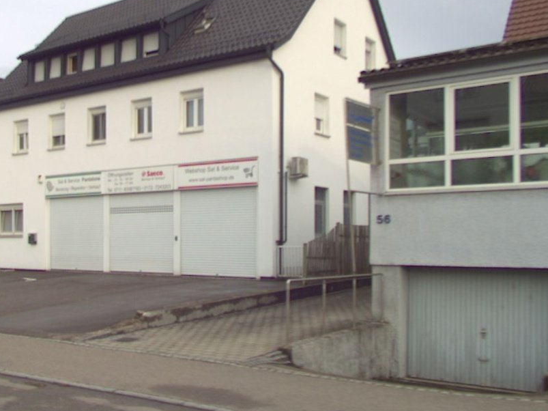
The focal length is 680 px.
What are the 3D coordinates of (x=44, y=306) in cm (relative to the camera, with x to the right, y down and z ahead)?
(-535, 232, 1533)

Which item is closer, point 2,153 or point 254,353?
point 254,353

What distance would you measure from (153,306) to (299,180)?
324 inches

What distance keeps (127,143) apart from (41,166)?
14.4ft

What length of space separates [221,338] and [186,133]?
1213 centimetres

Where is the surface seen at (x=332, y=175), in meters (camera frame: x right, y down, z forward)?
(1.88, -0.97, 24.46)

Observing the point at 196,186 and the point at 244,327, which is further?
the point at 196,186

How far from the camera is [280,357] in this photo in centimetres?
994

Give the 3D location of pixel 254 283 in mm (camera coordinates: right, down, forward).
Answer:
(-596, 2294, 21003)

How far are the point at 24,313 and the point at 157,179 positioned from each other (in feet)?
30.1

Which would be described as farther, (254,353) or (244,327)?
(244,327)

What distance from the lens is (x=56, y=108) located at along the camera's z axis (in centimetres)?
2515

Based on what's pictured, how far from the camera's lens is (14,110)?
86.0 ft

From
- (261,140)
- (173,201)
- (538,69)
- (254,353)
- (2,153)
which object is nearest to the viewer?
(254,353)

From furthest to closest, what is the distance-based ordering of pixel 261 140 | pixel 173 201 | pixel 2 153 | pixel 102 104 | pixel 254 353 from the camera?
pixel 2 153
pixel 102 104
pixel 173 201
pixel 261 140
pixel 254 353

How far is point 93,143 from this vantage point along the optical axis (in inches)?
965

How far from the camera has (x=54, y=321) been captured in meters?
12.9

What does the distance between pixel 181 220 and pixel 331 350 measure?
1210cm

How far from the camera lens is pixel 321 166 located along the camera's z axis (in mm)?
23737

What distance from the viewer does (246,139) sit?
69.5ft

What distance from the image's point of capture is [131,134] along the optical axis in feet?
77.0

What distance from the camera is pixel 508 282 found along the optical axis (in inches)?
511

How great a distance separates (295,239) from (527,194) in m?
10.1
